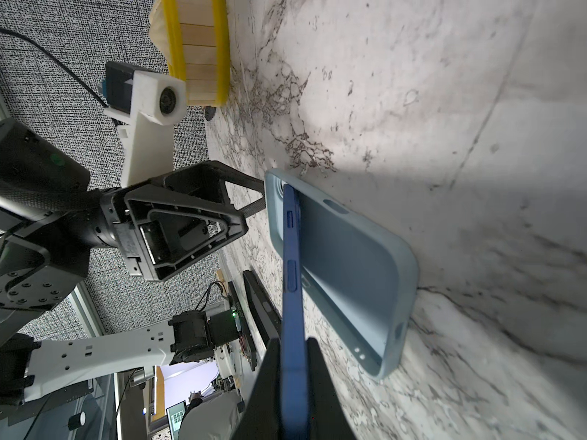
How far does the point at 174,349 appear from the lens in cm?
47.9

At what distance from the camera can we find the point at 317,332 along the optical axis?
205 mm

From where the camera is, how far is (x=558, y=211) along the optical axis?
59 mm

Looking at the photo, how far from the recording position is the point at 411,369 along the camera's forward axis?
0.378 ft

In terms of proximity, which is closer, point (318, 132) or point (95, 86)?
point (318, 132)

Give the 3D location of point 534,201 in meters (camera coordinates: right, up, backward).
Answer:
(0.063, 0.005, -0.063)

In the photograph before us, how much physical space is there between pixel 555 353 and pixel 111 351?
550mm

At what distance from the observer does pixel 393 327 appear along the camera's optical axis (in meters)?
0.11

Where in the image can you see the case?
(354, 274)

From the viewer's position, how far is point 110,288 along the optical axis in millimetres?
738

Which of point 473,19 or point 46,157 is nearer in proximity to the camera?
point 473,19

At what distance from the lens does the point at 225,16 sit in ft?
0.89

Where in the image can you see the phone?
(291, 267)

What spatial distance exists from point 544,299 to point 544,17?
0.07m

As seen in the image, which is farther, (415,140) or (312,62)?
(312,62)

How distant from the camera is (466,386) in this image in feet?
0.30

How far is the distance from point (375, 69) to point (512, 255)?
8.0 cm

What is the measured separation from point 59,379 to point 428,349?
51.6cm

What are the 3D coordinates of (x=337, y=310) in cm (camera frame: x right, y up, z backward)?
(2.8, -5.3, -15.7)
